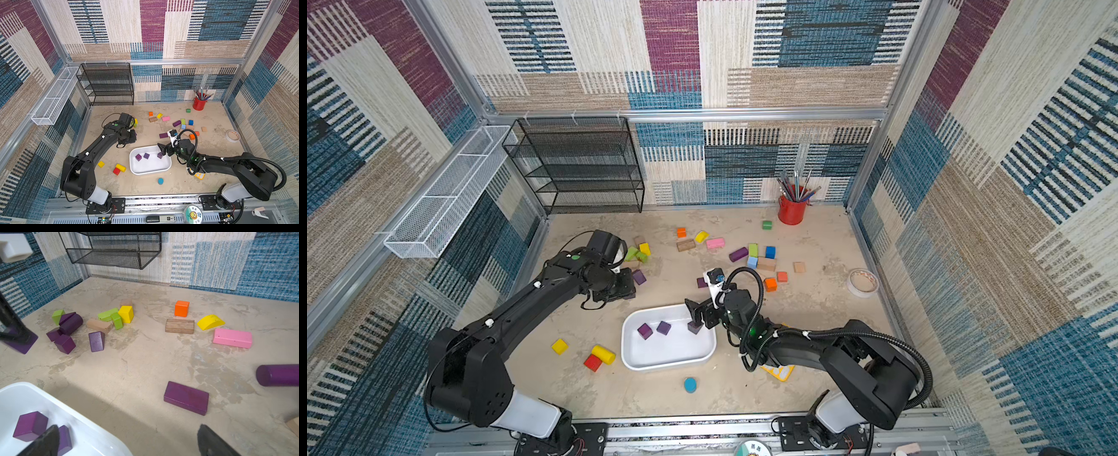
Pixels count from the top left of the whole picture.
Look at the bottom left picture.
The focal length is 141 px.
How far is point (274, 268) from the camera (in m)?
0.337
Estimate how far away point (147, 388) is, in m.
0.243
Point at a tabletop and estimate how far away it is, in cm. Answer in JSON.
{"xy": [147, 366], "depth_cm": 27.3}
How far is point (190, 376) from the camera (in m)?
0.245
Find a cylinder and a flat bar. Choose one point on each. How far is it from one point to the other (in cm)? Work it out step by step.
Cylinder: pixel (289, 375), depth ≈ 19.1 cm
Flat bar: pixel (186, 397), depth ≈ 20.7 cm
Difference across the image ≈ 13.9 cm
Depth difference = 20.7 - 19.1 = 1.6 cm
Straight-line distance = √(difference across the image² + depth difference²) = √(13.9² + 1.6²) = 14.0 cm
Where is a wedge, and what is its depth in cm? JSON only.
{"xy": [96, 341], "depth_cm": 31.9}
